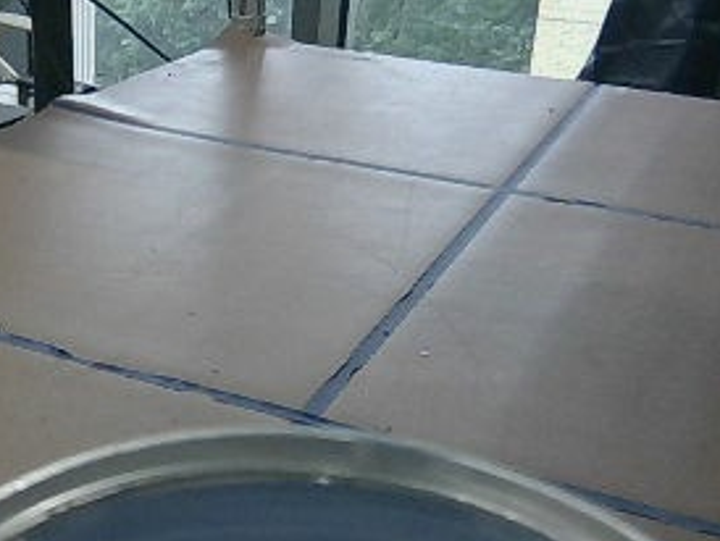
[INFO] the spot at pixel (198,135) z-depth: 101.1 cm
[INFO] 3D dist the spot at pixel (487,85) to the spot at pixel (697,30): 116.7 cm
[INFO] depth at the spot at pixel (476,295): 73.8 cm
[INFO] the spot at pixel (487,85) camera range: 125.0 cm
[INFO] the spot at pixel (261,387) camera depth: 60.0 cm
